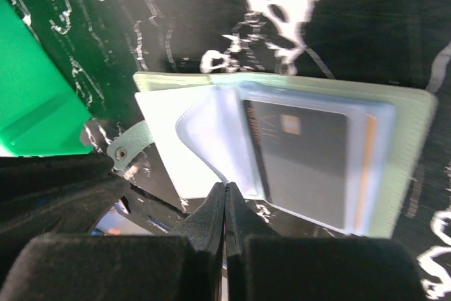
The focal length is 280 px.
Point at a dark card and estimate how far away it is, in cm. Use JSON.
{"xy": [298, 134], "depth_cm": 15.0}
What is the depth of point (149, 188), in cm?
34.1
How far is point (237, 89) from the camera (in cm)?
15.3
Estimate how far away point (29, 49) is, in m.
0.235
